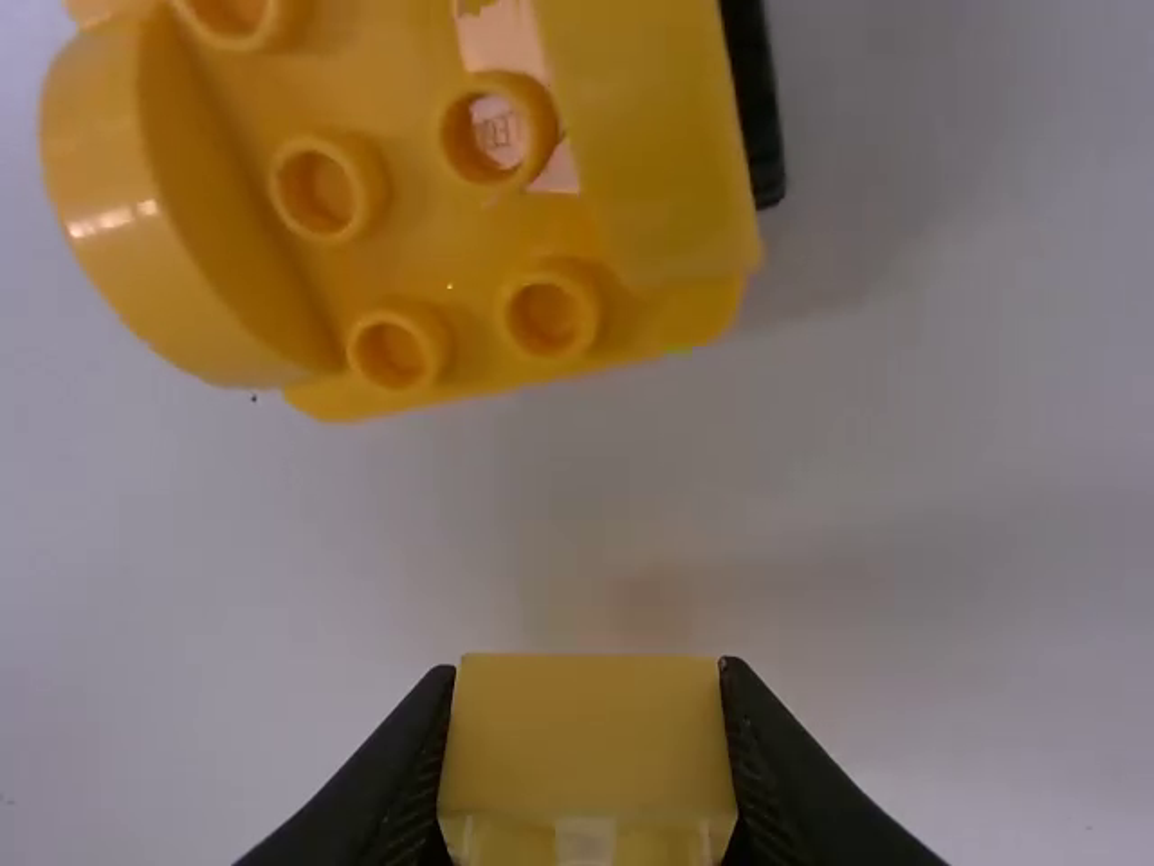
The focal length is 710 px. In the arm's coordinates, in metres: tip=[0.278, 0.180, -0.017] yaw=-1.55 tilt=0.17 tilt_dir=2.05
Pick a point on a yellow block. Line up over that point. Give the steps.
Yellow block: at (586, 740)
Where the gripper would land: (602, 601)
Offset right in the picture ≈ 0.003 m
Offset up in the picture ≈ 0.010 m (as if seen from straight overhead; perspective puts the point's pixel below the landing spot)
Picture right, in the arm's axes = (cos(yaw), sin(yaw)) = (cos(-1.55), sin(-1.55)) = (0.021, -1.000)
Picture up, in the arm's axes = (-sin(yaw), cos(yaw)) = (1.000, 0.021)
Move = offset right · picture right + offset up · picture up = 0.003 · (0.021, -1.000) + 0.010 · (1.000, 0.021) = (0.010, -0.003) m
New position = tip + move = (0.278, 0.180) + (0.010, -0.003) = (0.288, 0.177) m
Length of the move = √(0.010² + (-0.003)²) = 0.010 m
Already lined up (within 0.02 m)? 0.010 < 0.02, so yes
